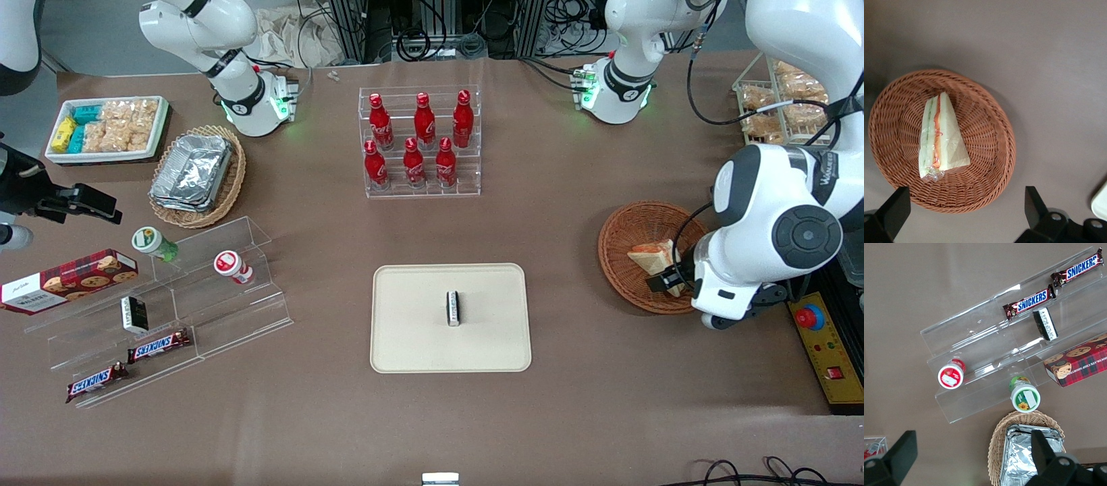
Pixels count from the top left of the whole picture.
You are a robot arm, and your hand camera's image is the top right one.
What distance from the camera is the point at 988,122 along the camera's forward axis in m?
0.381

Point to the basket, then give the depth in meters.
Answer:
(992, 166), 0.409 meters

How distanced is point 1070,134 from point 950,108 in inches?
9.09

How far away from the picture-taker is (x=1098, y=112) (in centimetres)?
35.1

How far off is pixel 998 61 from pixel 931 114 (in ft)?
0.507

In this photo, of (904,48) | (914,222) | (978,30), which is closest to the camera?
(978,30)

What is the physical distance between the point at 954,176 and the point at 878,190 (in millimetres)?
226

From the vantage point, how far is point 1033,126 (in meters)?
0.380

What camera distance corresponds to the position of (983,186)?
1.339 feet

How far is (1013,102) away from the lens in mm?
374

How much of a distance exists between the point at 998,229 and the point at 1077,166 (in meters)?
0.243

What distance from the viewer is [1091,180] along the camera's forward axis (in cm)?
39.0

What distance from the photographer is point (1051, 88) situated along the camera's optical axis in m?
0.354

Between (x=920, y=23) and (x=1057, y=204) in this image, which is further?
(x=1057, y=204)

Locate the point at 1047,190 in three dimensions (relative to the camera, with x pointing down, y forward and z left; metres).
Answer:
(0.148, 0.414, -0.134)

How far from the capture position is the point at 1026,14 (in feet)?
1.075

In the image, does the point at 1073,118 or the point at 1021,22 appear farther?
the point at 1073,118

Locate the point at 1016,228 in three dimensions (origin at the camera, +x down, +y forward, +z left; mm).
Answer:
(254, 458, -73)
